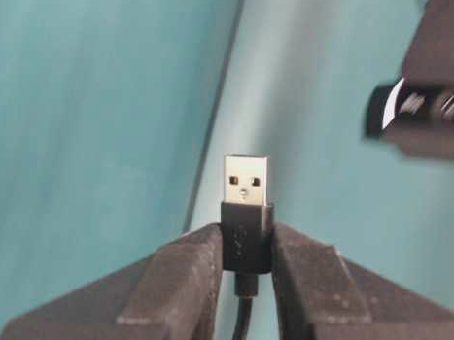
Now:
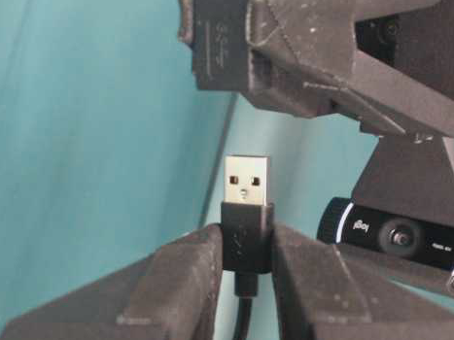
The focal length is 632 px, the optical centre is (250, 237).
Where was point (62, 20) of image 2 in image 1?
out of view
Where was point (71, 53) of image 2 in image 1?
out of view
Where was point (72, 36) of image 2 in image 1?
out of view
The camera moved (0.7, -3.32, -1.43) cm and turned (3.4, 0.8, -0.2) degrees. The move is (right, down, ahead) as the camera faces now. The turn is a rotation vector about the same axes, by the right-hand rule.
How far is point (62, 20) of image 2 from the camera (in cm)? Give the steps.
In image 1: out of view, so can't triangulate
Depth by eye: about 33.6 cm
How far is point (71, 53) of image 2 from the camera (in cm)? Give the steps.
In image 1: out of view, so can't triangulate
Depth by eye: about 35.3 cm
